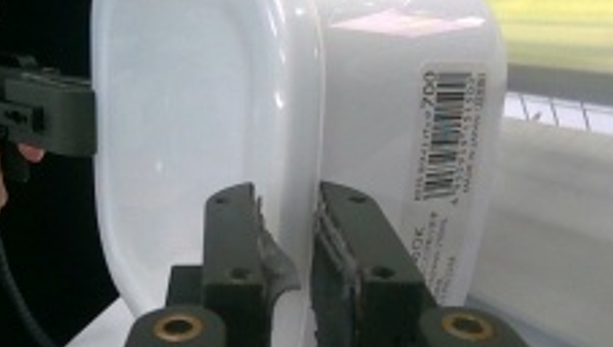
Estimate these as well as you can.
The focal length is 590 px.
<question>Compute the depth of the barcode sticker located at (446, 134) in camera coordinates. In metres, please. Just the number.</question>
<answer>0.14</answer>
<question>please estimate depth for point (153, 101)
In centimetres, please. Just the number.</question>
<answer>17</answer>
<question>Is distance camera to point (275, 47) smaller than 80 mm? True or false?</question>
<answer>false</answer>
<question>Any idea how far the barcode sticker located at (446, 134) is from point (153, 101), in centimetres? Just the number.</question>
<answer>8</answer>
